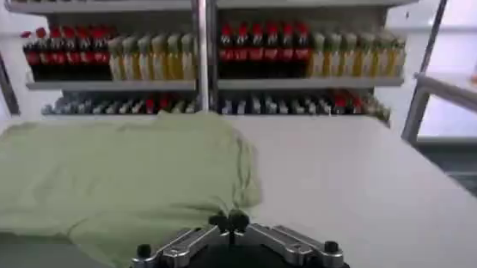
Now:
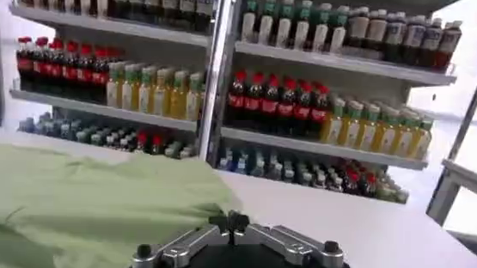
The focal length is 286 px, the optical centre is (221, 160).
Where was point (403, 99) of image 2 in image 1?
[381, 21]
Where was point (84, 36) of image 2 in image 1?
[75, 20]
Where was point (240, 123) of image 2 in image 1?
[233, 74]
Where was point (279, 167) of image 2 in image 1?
[274, 106]
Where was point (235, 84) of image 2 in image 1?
[222, 39]
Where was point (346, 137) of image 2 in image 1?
[329, 69]
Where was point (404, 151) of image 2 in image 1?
[383, 72]
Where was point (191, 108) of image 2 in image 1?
[187, 69]
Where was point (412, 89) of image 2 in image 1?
[388, 10]
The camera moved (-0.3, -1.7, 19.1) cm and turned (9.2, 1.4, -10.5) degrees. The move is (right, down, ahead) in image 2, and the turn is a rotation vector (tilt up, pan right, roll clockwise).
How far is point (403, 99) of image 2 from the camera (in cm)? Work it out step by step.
In image 1: (381, 21)
Lens distortion: small
With the camera's turn undone = (381, 21) rotated by (-9.2, -1.4, 10.5) degrees = (381, 103)
Shift in x = 381 − 403 = -22 px
Pixels from centre = 381 − 221 = 160 px
Depth = (focal length × move right − pixels from centre × move ahead) ÷ shift = (286 × (-0.3) − 160 × 19.1) ÷ (-22) = (-85.8 − 3056) ÷ (-22) = -3141.8 ÷ (-22) = 142.8 cm
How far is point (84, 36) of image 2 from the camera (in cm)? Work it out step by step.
In image 1: (75, 20)
Lens distortion: small
With the camera's turn undone = (75, 20) rotated by (-9.2, -1.4, 10.5) degrees = (99, 49)
Shift in x = 99 − 84 = 15 px
Pixels from centre = 99 − 221 = -122 px
Depth = (focal length × move right − pixels from centre × move ahead) ÷ shift = (286 × (-0.3) − (-122) × 19.1) ÷ 15 = (-85.8 − (-2330.2)) ÷ 15 = 2244.4 ÷ 15 = 149.6 cm
